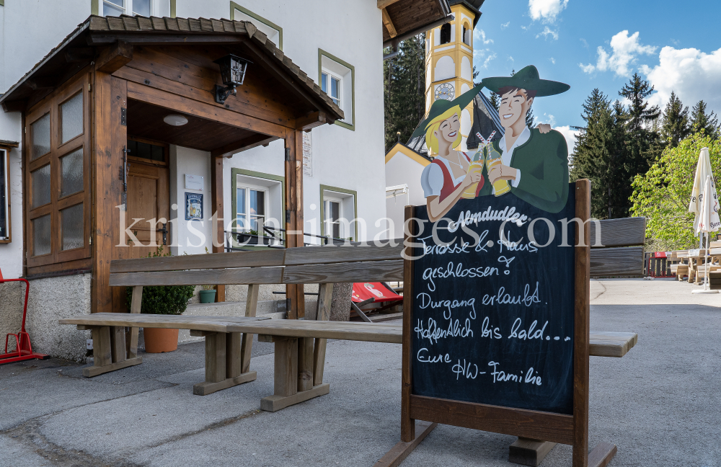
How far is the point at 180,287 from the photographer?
5.35 metres

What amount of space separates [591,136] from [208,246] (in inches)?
1625

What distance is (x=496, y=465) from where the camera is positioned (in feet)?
7.22

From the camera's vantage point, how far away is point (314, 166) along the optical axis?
9.56 metres

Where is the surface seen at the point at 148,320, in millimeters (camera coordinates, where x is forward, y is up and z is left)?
(3857, -655, 1601)

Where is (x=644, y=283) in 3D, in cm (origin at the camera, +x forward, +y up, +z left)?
(1688, -165, -936)

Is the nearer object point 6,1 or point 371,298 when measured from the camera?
point 6,1

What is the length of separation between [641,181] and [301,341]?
30033 mm

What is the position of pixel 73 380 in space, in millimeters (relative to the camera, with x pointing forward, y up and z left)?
(4238, -1222, 2380)

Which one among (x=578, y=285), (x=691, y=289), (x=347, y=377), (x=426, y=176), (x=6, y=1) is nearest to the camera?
(x=578, y=285)

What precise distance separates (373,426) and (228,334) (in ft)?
4.72

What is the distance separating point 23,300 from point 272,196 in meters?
4.26

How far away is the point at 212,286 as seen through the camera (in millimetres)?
7461

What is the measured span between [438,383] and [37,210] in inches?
210

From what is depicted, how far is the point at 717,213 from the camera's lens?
1136cm

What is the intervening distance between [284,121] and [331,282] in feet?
14.0

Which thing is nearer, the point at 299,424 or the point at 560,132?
the point at 560,132

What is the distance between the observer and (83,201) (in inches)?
197

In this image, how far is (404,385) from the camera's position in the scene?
8.11ft

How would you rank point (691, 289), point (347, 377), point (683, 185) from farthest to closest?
point (683, 185)
point (691, 289)
point (347, 377)

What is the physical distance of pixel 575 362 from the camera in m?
2.06

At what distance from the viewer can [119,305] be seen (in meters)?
5.03

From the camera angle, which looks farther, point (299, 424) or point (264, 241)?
point (264, 241)
